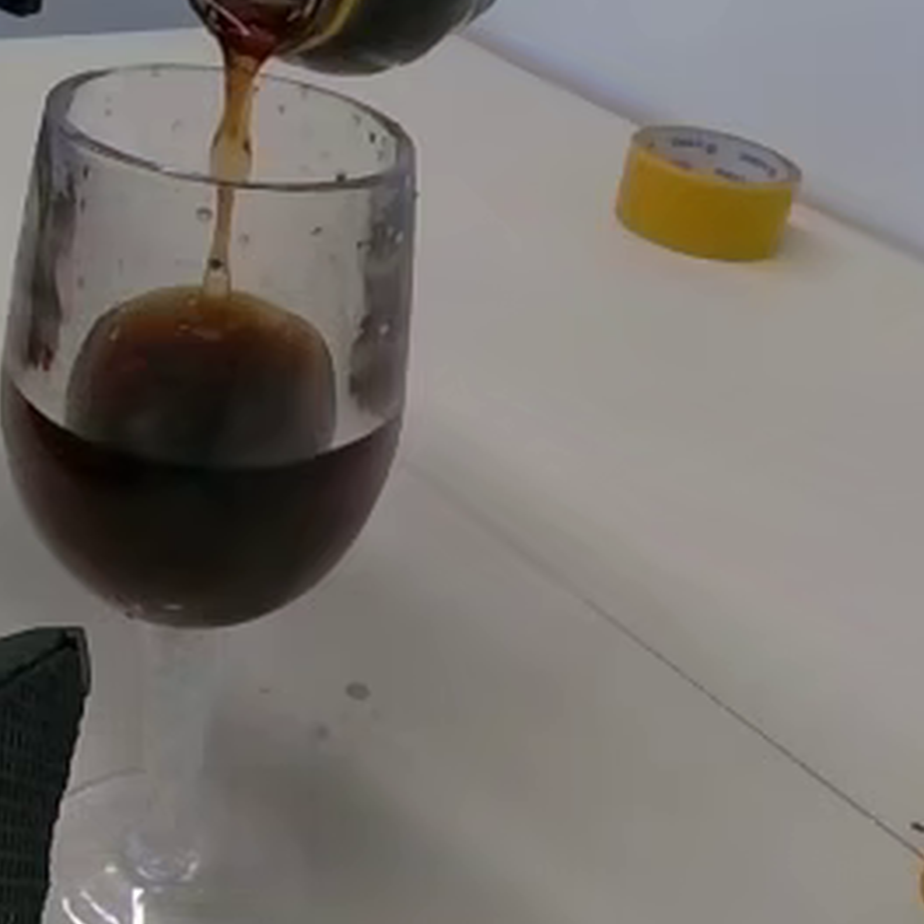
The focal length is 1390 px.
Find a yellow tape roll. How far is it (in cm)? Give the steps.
Pixel: (705, 183)
Opposite edges: (624, 171), (789, 218)
Size in pixels = sqrt((789 - 624)^2 + (218 - 171)^2) = 172 px
Actual size: about 8.4 cm
Distance = focal length * actual size / size in pixels = 1390 * 8.4 / 172 = 67.9 cm
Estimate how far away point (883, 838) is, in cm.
35.7
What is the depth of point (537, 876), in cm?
32.7
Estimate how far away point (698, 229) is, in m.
0.675
